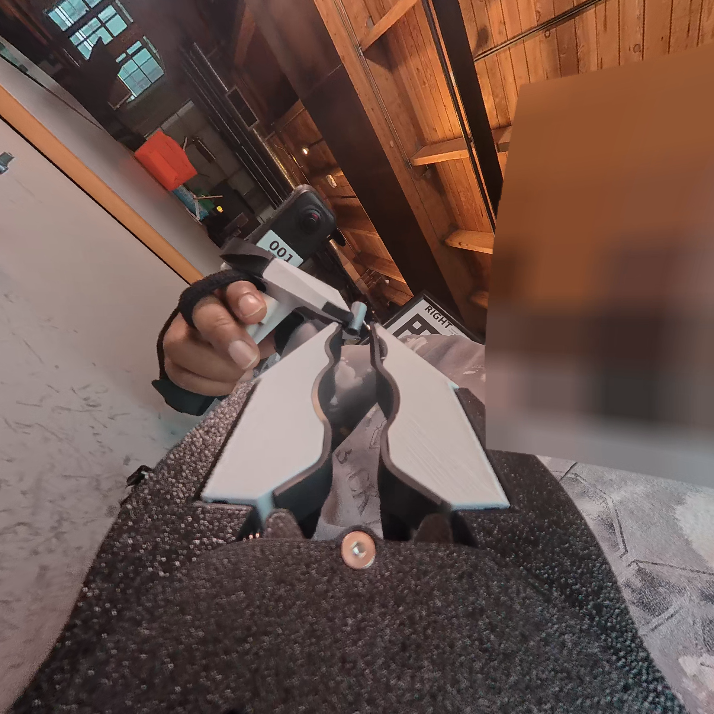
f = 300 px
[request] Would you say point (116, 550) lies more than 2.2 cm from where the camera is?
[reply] Yes
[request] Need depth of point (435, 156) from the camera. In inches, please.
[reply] 136.9 in
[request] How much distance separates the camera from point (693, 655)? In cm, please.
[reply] 16.4 cm
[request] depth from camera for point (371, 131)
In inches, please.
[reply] 142.7 in
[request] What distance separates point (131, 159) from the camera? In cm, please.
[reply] 116.1 cm
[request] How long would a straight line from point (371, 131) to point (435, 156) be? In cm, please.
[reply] 85.2 cm
